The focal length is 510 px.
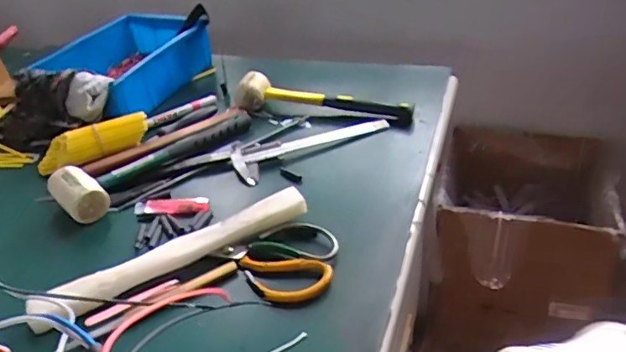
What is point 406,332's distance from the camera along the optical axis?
1.04m

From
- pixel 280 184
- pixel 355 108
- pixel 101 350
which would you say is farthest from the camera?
pixel 355 108

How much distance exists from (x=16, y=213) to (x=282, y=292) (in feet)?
1.30

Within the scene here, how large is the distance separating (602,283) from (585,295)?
54mm

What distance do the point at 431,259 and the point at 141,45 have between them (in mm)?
798

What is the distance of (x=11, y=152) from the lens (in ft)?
2.68

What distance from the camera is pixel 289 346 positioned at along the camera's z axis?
459mm

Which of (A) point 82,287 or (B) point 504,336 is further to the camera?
(B) point 504,336

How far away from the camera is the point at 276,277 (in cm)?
52.8

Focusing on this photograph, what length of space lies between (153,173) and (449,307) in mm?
790

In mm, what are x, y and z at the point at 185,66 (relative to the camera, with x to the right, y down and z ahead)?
(-243, -210, 967)

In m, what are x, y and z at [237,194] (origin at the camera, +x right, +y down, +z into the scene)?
(-0.100, 0.024, 0.676)

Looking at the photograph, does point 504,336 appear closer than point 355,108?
No

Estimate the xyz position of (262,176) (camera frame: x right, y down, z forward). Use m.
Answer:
(-0.068, 0.001, 0.673)

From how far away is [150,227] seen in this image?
1.992 ft

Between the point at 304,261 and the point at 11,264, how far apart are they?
1.154 feet

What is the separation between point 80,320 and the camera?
1.633ft

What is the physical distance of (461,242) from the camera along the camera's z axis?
44.23 inches

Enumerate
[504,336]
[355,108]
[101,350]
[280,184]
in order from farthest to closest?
1. [504,336]
2. [355,108]
3. [280,184]
4. [101,350]

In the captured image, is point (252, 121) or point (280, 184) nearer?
point (280, 184)

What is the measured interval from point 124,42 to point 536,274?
100.1cm

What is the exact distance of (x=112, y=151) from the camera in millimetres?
730

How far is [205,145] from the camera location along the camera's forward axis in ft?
2.38
